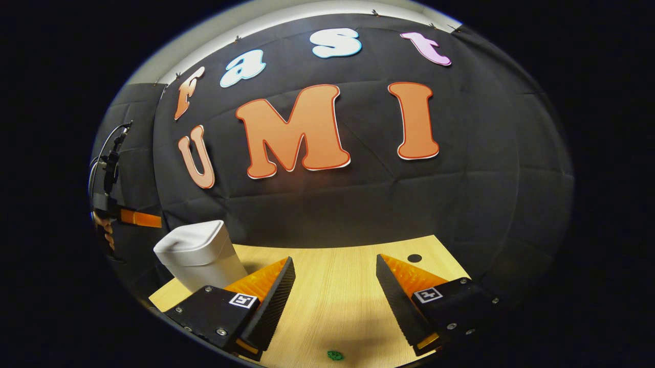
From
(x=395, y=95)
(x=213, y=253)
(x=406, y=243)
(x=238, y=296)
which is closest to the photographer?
(x=238, y=296)

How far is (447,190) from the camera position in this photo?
51.1 centimetres

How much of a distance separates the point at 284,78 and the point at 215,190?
613 millimetres

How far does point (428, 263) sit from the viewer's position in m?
0.430

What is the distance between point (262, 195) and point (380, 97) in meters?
0.590

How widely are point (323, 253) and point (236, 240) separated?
0.470m

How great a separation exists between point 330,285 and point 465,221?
63.8 centimetres

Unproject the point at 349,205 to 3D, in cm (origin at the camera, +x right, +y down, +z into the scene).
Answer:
(7.7, 6.4, 58.4)

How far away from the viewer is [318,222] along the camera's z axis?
2.054 feet

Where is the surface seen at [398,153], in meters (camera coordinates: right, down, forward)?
(0.235, -0.136, 0.495)

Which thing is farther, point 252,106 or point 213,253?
point 252,106

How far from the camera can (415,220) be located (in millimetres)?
572

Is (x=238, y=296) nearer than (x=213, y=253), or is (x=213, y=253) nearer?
(x=238, y=296)

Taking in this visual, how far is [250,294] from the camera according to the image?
0.079 meters

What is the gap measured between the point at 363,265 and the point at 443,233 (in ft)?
1.304

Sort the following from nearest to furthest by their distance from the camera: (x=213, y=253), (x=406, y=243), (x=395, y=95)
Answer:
(x=213, y=253)
(x=395, y=95)
(x=406, y=243)

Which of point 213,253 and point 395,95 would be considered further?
point 395,95

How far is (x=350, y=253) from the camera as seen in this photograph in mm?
613

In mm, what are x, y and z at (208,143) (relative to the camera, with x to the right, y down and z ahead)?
(-523, -232, 556)

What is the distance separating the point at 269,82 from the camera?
1.488ft

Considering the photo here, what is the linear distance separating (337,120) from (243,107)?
35.8 cm

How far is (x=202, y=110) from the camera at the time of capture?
0.507 meters

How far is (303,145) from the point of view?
1.715 ft
